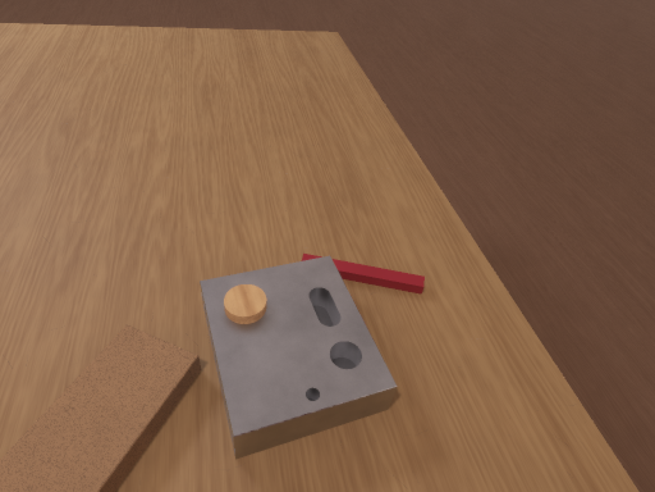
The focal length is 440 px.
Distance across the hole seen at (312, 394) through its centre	1.1 cm
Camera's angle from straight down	47°
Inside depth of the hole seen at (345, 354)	2.5 cm
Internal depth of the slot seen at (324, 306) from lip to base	2.7 cm
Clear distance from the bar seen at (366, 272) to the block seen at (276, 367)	0.8 cm
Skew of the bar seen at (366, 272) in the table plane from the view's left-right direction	10°
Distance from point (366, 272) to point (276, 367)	16.5 cm
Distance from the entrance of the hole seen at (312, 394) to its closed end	1.7 cm
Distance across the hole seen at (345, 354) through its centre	2.7 cm
